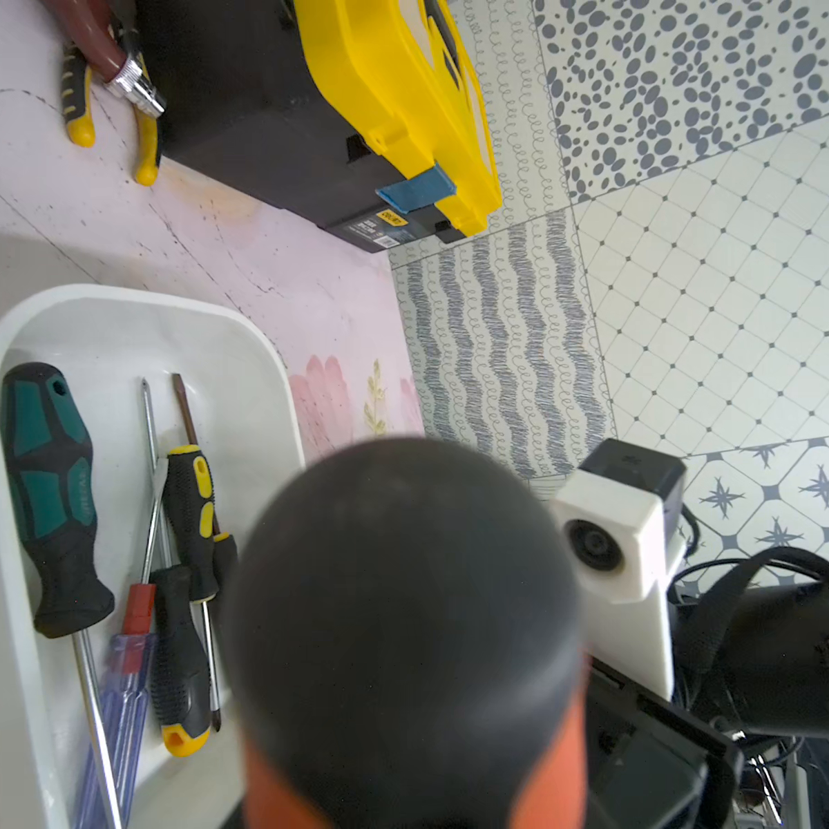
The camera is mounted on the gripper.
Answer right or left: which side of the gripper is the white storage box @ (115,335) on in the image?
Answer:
left
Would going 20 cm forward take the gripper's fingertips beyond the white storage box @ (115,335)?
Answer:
Yes
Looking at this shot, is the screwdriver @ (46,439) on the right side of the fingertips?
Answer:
No
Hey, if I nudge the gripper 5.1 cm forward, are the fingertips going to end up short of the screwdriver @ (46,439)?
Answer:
Yes
